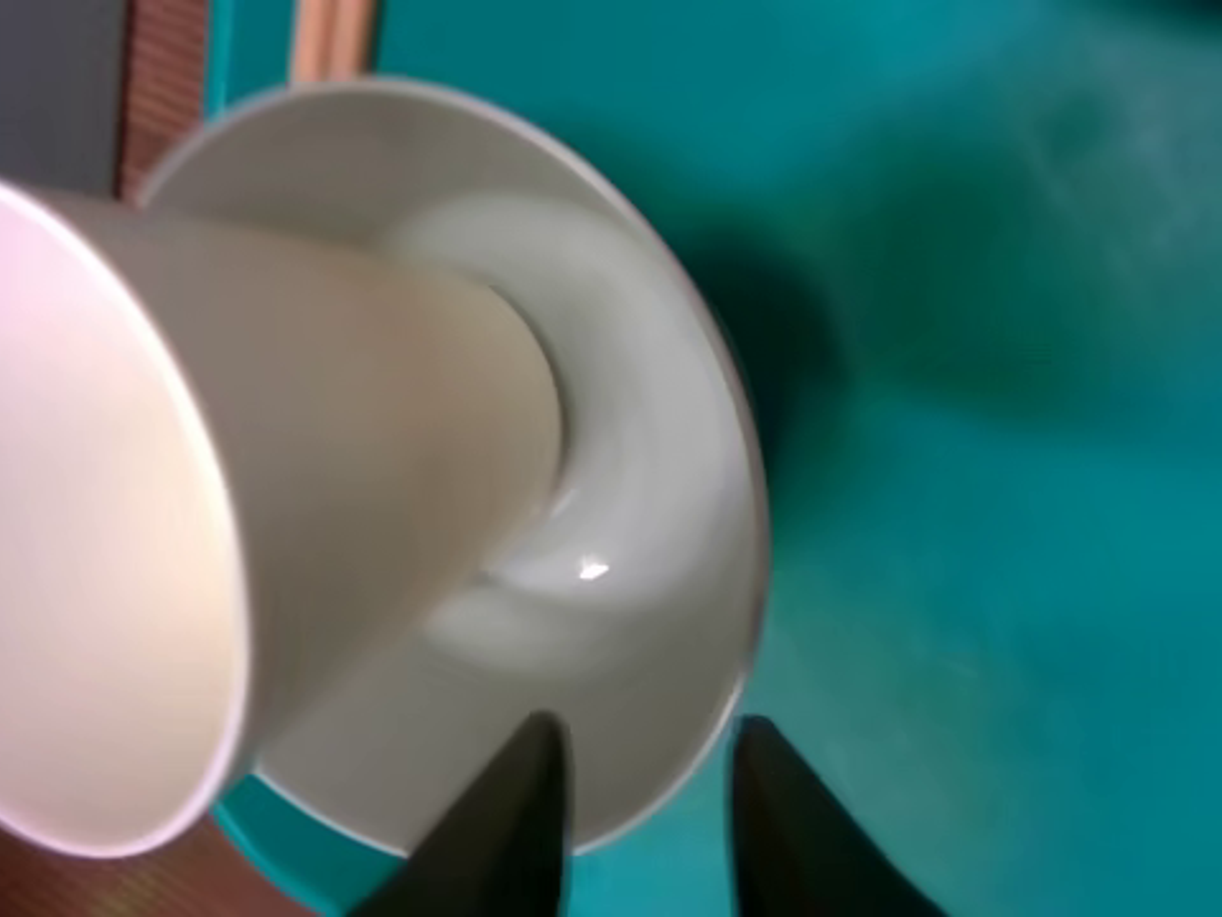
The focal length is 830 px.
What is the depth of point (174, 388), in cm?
7.4
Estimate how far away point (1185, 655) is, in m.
0.136
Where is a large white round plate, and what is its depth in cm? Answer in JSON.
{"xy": [604, 627], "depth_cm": 15.6}
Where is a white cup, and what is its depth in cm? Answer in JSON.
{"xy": [202, 424], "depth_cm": 7.3}
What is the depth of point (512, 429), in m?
0.130
